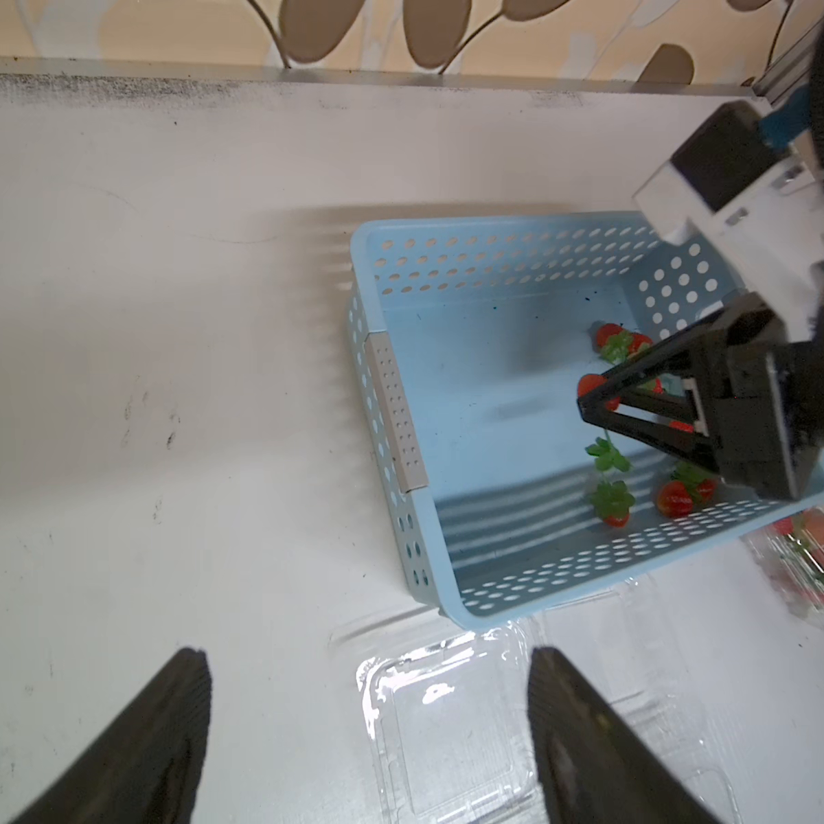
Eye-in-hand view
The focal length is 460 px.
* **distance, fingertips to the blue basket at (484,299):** 32.2 centimeters
